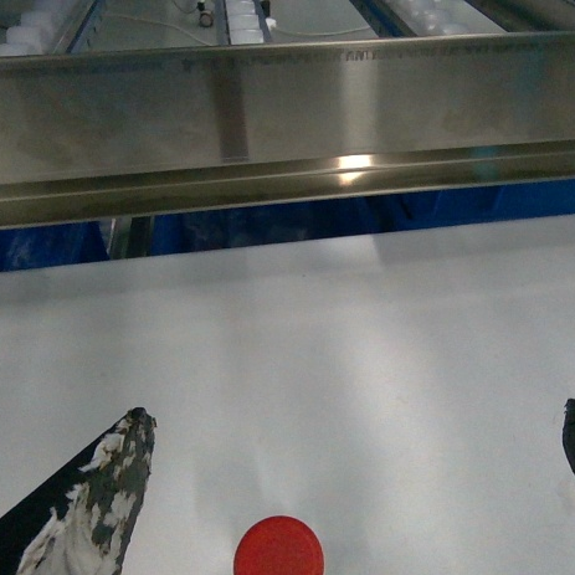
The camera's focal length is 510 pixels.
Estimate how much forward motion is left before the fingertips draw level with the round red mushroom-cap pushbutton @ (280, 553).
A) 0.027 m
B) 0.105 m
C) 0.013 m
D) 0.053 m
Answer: D) 0.053 m
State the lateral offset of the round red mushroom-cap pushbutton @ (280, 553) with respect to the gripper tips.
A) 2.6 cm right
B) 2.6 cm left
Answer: B) 2.6 cm left
